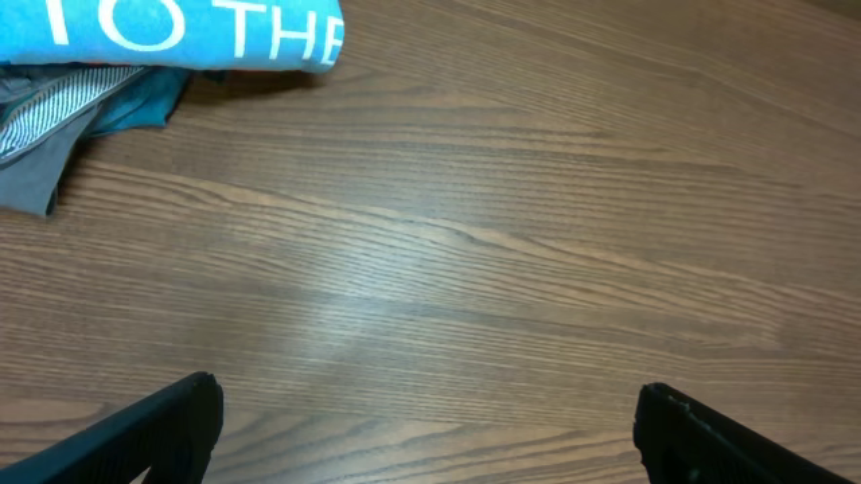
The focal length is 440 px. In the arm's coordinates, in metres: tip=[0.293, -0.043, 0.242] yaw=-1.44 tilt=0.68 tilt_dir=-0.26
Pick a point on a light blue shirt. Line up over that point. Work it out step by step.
Light blue shirt: pixel (195, 34)
Where the gripper would land: (331, 338)
Gap right in the image ≈ -0.093 m
Gap up in the image ≈ 0.178 m
Image right, in the arm's axes = (cos(yaw), sin(yaw)) = (cos(-1.44), sin(-1.44)) = (0.130, -0.991)
Image up, in the arm's axes = (-sin(yaw), cos(yaw)) = (0.991, 0.130)
Move = gap right × image right + gap up × image up = -0.093 × (0.130, -0.991) + 0.178 × (0.991, 0.130) = (0.164, 0.115) m
Target = tip + move = (0.293, -0.043) + (0.164, 0.115) = (0.457, 0.072) m
Length of the move = √(0.164² + 0.115²) = 0.200 m
Lined up to begin with (within 0.02 m)? 0.200 ≥ 0.02, so no
